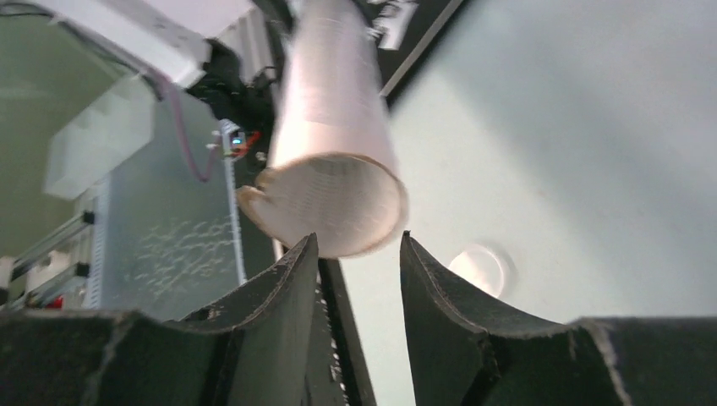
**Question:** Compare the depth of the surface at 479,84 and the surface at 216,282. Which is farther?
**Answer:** the surface at 216,282

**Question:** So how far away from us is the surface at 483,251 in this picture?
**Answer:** 392 mm

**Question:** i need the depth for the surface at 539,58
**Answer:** 439 mm

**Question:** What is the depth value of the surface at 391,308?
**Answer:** 417 mm

